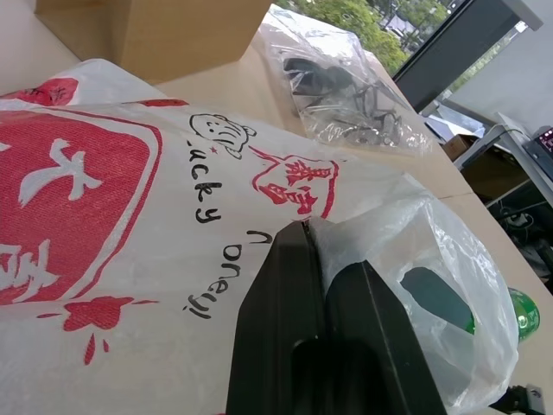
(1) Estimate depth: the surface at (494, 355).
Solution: About 97 millimetres
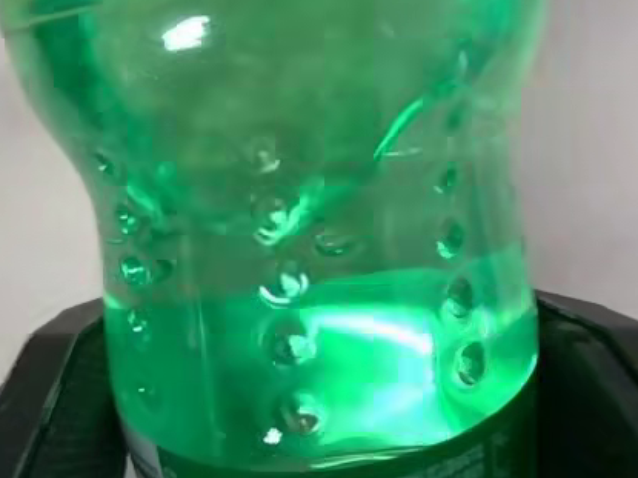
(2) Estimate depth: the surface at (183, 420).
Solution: About 63 millimetres
